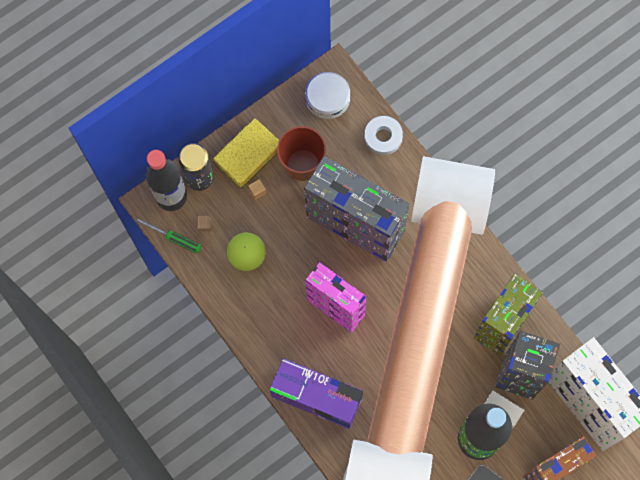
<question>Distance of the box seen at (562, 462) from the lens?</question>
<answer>2.35m from the camera.</answer>
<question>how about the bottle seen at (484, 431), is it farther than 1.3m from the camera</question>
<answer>Yes.</answer>
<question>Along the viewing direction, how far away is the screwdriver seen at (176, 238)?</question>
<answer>About 2.62m.</answer>
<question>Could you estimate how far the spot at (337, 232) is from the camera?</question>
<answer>2.62m or so.</answer>
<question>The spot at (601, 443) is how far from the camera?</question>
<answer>The spot at (601, 443) sits about 2.51m away.</answer>
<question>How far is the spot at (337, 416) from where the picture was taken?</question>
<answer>2.47m, roughly.</answer>
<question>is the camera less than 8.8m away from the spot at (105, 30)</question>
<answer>Yes.</answer>
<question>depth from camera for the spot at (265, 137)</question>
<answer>Close to 2.66m.</answer>
